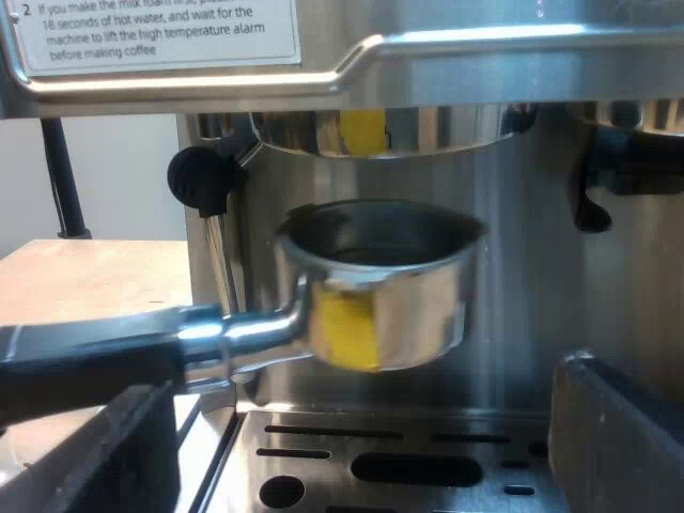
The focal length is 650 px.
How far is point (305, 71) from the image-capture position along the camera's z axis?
155 millimetres

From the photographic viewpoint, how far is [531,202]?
0.283 m

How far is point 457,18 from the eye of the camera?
147 mm

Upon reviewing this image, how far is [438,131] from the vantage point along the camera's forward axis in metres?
0.179

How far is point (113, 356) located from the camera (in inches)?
7.08

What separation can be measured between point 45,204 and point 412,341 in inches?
34.41

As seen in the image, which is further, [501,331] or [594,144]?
[501,331]

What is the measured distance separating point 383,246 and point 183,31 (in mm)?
92

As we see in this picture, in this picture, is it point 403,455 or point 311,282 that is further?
point 403,455

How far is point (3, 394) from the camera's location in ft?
0.561

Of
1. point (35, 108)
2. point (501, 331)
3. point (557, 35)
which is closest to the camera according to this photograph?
point (557, 35)

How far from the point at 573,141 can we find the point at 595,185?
0.021m

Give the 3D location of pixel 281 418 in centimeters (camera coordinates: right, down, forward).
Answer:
(-3.4, 7.3, 32.1)

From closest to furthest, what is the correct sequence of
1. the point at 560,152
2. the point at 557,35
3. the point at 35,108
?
the point at 557,35
the point at 35,108
the point at 560,152

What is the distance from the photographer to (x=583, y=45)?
0.478ft

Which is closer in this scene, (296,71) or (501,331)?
(296,71)

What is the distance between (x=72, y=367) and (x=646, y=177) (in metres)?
0.211

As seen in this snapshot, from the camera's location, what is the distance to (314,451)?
298 mm

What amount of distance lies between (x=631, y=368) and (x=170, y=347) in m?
0.216

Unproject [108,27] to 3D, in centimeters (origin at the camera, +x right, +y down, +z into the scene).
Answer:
(-5.8, -5.7, 15.6)

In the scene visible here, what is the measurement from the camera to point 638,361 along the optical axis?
0.302m

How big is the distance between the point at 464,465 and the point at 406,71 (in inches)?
7.53

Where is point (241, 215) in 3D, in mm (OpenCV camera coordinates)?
(-51, -25, 301)
